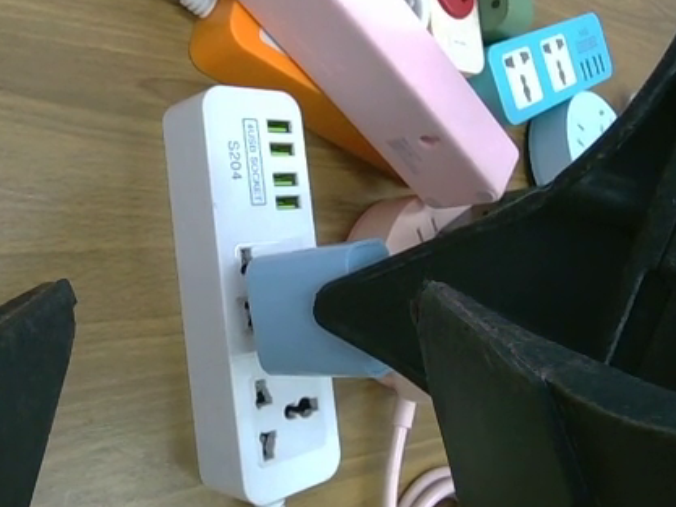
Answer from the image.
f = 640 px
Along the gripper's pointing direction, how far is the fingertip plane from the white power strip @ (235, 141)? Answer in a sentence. Only counting the approach direction, the white power strip @ (235, 141) is forward of the fingertip plane by 0.095 meters.
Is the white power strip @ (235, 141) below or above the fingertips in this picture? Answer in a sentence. The white power strip @ (235, 141) appears above the fingertips in the picture.
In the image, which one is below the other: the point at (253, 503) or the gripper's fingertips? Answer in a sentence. In the image, the point at (253, 503) is below the gripper's fingertips.
